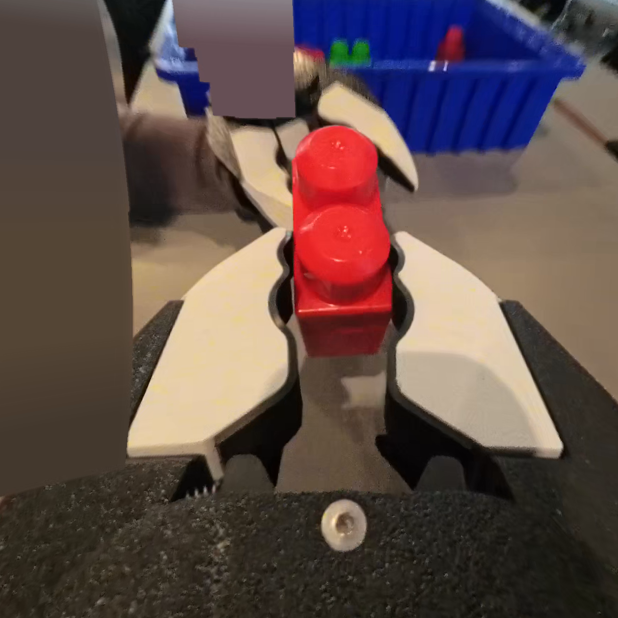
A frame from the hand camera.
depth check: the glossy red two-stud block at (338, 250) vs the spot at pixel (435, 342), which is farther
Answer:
Looks like the glossy red two-stud block at (338, 250).
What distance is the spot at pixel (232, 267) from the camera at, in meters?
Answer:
It's roughly 0.106 meters from the lens.
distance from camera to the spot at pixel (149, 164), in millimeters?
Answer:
325 millimeters, roughly.
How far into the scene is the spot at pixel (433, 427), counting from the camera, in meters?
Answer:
It's about 0.067 meters away.
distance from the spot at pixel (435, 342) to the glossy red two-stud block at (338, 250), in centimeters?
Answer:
My estimate is 3.7 centimeters.
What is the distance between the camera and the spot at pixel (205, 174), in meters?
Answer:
I'd estimate 0.322 meters.
